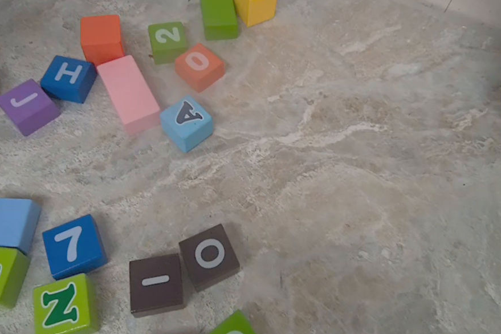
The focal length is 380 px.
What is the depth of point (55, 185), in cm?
27.6
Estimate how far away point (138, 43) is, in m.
0.348
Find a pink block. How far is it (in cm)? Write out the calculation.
Position in the image: (129, 92)
Edges: (113, 59), (147, 129)
Span in pixels = sqrt((147 - 113)**2 + (129 - 59)**2) = 78 px
Physical span ~ 6.5 cm
Depth = focal length * physical span / span in pixels = 380 * 6.5 / 78 = 31.7 cm
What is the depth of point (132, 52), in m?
0.342
